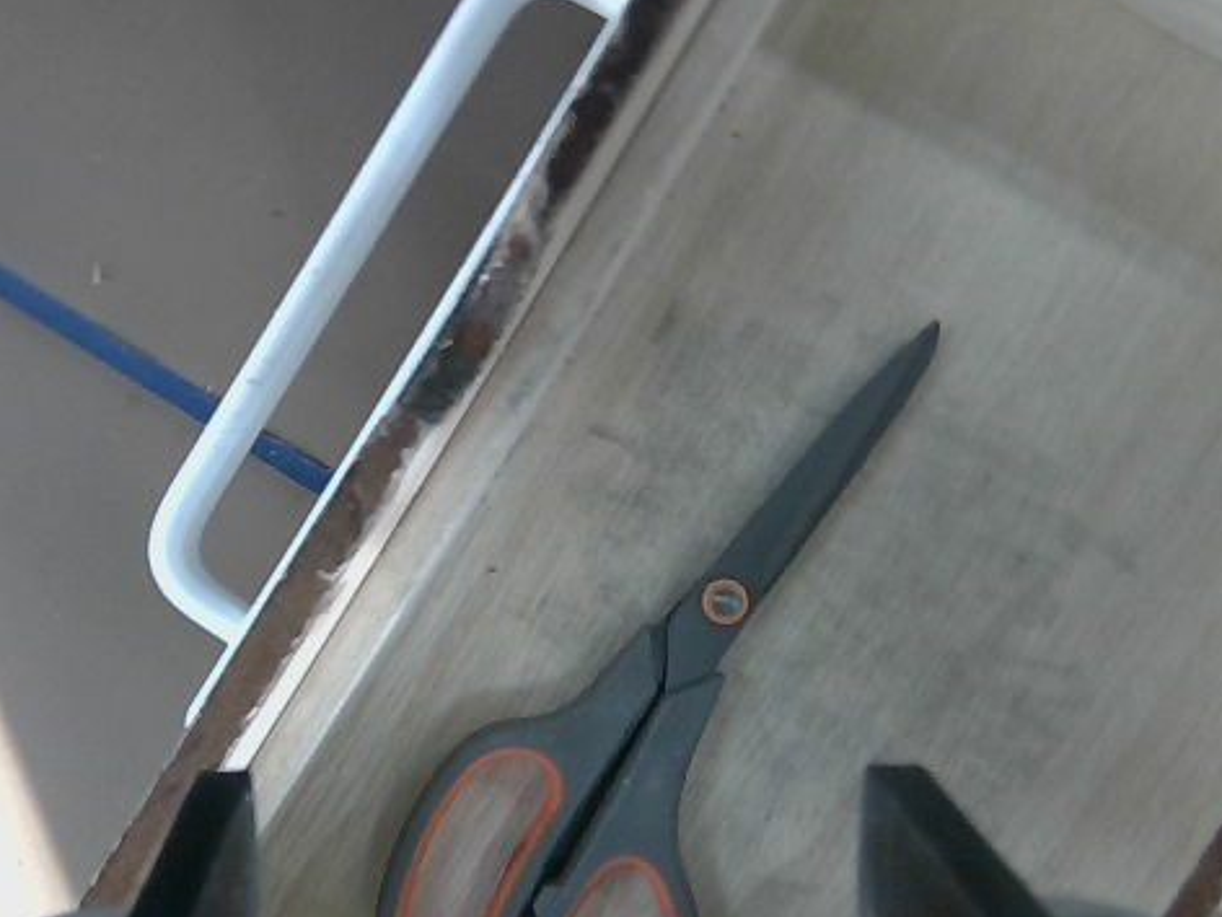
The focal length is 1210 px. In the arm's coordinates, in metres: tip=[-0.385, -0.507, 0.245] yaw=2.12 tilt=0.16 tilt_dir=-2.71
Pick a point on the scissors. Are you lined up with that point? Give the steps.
Scissors: at (547, 814)
Spot straight below the gripper: (525, 644)
Offset right in the image ~ 0.003 m
Offset up in the image ~ -0.038 m
Image right, in the arm's axes = (cos(yaw), sin(yaw)) = (cos(2.12), sin(2.12)) = (-0.522, 0.853)
Image up, in the arm's axes = (-sin(yaw), cos(yaw)) = (-0.853, -0.522)
Move = offset right * image right + offset up * image up = 0.003 * (-0.522, 0.853) + (-0.038) * (-0.853, -0.522) = (0.031, 0.022) m
Goal = tip + move = (-0.385, -0.507) + (0.031, 0.022) = (-0.354, -0.485) m
Length of the move = sqrt(0.031**2 + 0.022**2) = 0.038 m
Lined up (within 0.02 m)? 0.038 >= 0.02, so no
